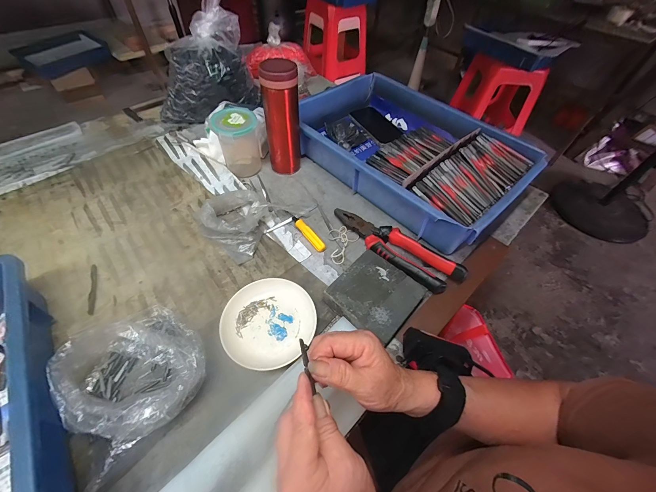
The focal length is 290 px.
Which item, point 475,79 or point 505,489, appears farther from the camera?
point 475,79

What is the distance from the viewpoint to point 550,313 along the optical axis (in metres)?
1.131

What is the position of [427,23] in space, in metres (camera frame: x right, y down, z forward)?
(0.655, -1.466, 1.889)

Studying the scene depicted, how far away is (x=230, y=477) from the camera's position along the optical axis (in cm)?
28.0

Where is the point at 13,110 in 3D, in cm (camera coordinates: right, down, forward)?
(-192.7, -83.1, 175.8)

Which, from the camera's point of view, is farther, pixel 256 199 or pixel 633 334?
pixel 633 334

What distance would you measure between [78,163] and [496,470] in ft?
2.557

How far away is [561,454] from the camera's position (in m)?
0.211

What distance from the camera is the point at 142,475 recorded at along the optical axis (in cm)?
28.5

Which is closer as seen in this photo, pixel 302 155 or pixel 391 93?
pixel 302 155

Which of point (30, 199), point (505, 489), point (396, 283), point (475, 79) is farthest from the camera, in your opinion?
point (475, 79)

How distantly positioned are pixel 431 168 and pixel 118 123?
66.9 cm

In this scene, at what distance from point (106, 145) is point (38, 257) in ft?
0.911

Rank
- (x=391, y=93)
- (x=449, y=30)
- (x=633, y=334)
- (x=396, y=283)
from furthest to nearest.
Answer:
(x=449, y=30), (x=633, y=334), (x=391, y=93), (x=396, y=283)

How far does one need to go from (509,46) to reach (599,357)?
1497 millimetres

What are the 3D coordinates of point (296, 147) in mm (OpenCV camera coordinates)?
(-61, -191, 555)

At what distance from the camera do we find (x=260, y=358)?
13.67 inches

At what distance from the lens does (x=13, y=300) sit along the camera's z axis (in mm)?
307

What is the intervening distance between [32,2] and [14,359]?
2.676 meters

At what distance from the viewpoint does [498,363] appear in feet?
2.642

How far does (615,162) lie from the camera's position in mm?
1776

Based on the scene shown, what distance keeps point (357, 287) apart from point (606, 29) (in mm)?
2402

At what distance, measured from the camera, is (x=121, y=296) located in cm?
39.7
